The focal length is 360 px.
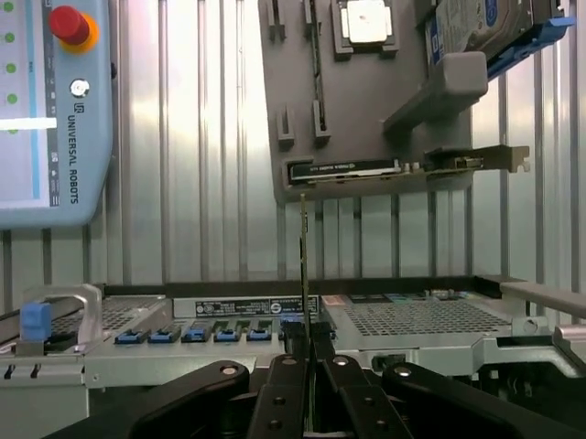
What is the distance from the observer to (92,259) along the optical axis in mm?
362

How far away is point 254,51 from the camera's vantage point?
0.369 metres

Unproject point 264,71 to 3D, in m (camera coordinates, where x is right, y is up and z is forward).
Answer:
(-0.028, 0.154, 0.363)

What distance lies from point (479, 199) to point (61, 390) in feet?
1.304

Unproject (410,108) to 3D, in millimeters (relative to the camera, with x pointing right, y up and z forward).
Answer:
(97, 95, 295)

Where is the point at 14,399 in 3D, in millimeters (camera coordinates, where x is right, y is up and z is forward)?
(-157, -99, 201)

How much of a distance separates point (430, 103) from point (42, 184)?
13.41 inches

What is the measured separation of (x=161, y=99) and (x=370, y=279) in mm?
280

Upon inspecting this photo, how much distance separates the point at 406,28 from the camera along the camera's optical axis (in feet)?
1.213

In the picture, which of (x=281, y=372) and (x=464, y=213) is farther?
(x=464, y=213)

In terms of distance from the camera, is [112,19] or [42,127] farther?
[112,19]

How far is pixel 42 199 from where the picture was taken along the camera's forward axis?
326 millimetres

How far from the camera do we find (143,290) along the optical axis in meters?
0.362

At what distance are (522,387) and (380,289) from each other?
155mm

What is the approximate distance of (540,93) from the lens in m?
0.387

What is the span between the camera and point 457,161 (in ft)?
1.024

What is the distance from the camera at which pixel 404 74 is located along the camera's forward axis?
1.211 ft

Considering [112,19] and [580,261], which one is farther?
[580,261]

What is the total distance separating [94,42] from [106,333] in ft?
0.835

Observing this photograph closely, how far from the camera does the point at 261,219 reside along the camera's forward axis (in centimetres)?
37.2

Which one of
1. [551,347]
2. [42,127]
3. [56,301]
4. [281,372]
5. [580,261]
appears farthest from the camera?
[580,261]

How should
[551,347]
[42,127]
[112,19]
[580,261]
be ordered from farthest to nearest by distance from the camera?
1. [580,261]
2. [112,19]
3. [42,127]
4. [551,347]

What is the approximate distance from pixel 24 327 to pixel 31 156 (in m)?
0.190
